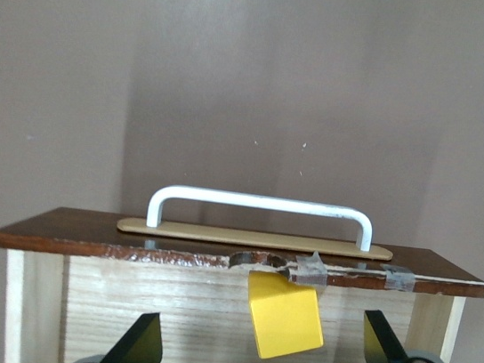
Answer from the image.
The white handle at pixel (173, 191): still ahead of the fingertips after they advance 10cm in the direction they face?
no
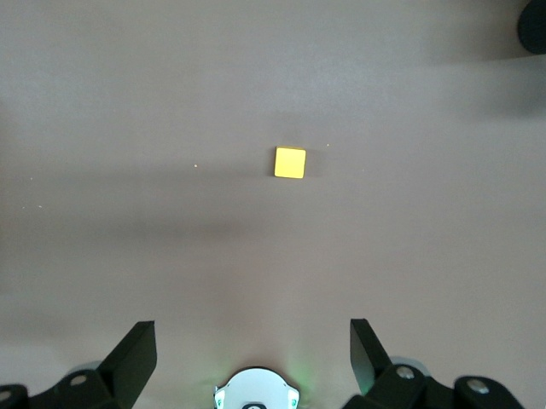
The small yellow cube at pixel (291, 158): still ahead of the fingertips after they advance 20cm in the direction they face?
yes
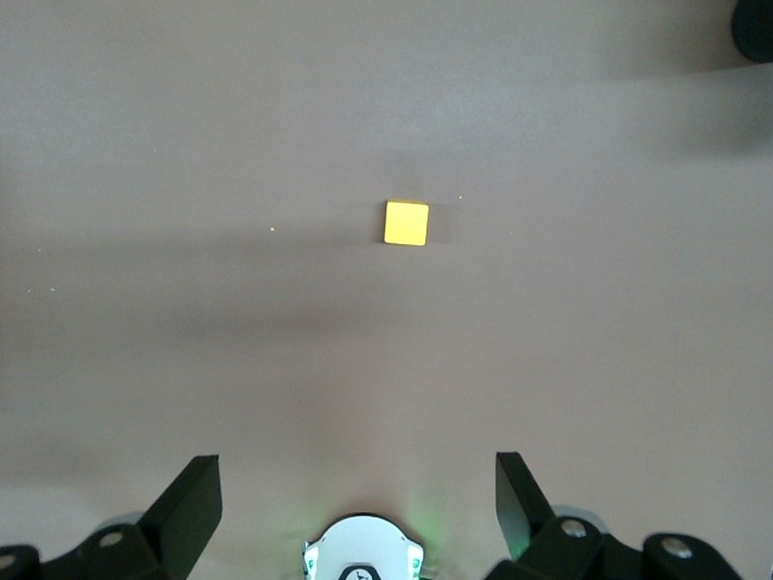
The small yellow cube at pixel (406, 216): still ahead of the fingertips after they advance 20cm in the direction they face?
yes
